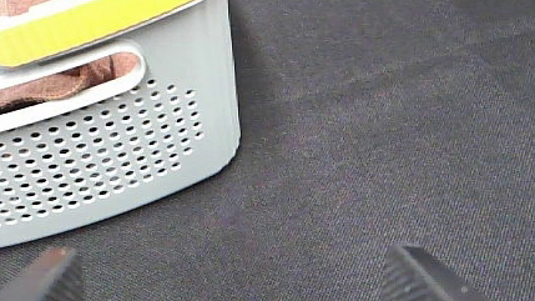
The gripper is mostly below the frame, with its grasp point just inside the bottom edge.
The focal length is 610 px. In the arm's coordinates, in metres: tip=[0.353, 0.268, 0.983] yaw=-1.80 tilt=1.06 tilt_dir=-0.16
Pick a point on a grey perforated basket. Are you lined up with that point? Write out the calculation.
Grey perforated basket: at (84, 170)
Going straight down, the gripper lands: below the image
Offset right in the image: about -0.111 m
Offset up in the image: about 0.173 m
Image right, in the arm's axes = (cos(yaw), sin(yaw)) = (cos(-1.80), sin(-1.80)) = (-0.227, -0.974)
Image up, in the arm's axes = (-sin(yaw), cos(yaw)) = (0.974, -0.227)
Move = offset right * image right + offset up * image up = -0.111 * (-0.227, -0.974) + 0.173 * (0.974, -0.227) = (0.194, 0.069) m
New position = tip + move = (0.353, 0.268) + (0.194, 0.069) = (0.547, 0.337) m
Distance to move = sqrt(0.194^2 + 0.069^2) = 0.206 m
Lined up (within 0.02 m)? 0.206 >= 0.02, so no
